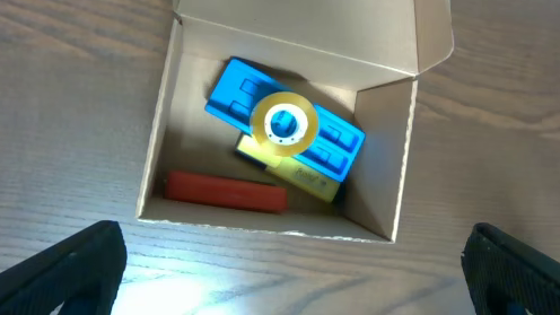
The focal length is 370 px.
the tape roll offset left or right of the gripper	left: 6 millimetres
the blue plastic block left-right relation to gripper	left
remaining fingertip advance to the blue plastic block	233 millimetres
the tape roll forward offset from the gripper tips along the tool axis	205 millimetres
